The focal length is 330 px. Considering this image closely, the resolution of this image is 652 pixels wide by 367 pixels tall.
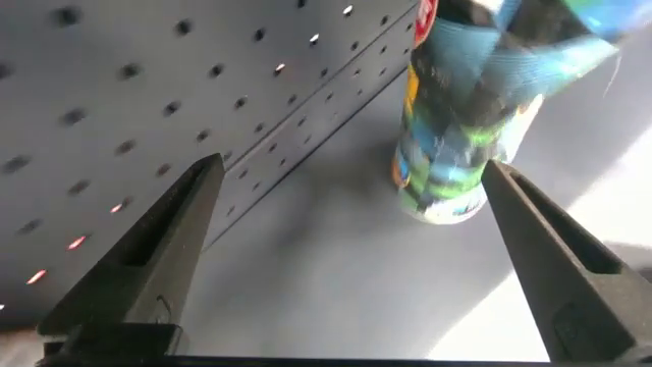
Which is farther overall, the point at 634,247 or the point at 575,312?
the point at 634,247

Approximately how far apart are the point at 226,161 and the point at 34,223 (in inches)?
3.22

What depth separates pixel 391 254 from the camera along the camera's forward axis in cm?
22.8

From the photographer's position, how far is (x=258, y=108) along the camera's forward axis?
16.8cm

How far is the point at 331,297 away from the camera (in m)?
0.22

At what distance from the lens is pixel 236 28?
128 millimetres

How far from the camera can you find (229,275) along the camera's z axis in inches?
9.25

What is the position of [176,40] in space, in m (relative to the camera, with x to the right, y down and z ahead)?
(-0.051, -0.048, 0.114)

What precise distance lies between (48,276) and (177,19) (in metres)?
0.12

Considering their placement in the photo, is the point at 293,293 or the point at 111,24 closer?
the point at 111,24

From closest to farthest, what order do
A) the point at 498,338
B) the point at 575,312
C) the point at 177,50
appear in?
the point at 575,312, the point at 177,50, the point at 498,338

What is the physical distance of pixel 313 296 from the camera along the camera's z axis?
22.4 cm

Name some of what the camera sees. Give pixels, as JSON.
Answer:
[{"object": "back can", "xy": [447, 153]}]

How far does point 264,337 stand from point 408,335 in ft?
0.30

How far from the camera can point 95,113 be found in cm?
11.1

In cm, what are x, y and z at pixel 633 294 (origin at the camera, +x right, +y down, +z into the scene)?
(6.6, 2.4, 7.4)

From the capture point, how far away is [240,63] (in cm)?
14.1

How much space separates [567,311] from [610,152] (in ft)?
0.72
